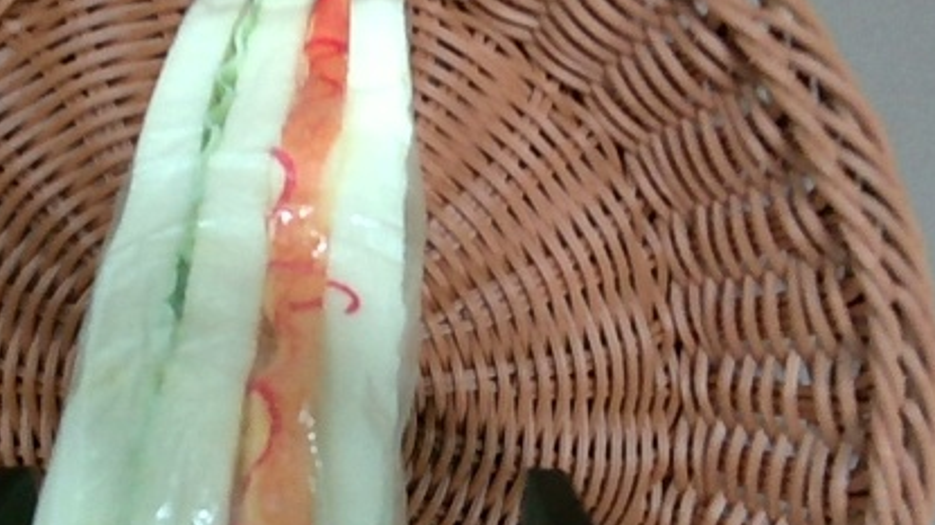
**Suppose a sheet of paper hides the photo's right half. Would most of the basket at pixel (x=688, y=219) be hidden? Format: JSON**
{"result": "yes"}

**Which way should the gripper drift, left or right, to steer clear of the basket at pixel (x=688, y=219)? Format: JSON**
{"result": "left"}

